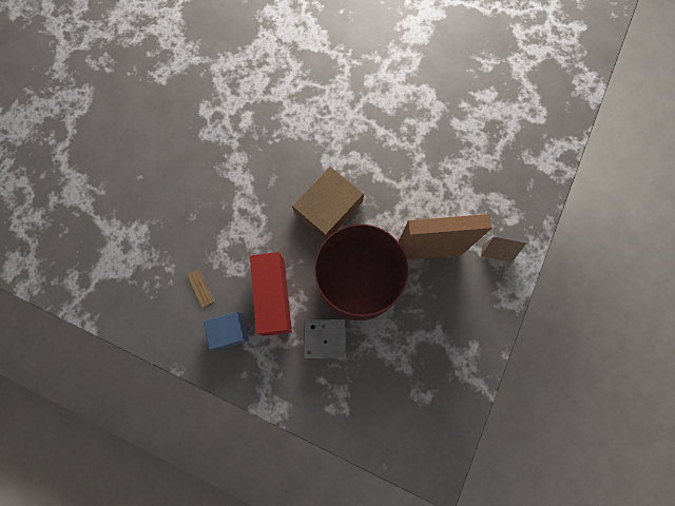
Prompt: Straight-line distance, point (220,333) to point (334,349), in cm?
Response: 18

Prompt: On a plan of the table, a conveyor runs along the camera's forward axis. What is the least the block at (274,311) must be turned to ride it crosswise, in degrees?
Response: 83

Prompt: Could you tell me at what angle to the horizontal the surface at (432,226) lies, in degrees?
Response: 0

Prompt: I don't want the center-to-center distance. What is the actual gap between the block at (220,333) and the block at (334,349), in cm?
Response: 10

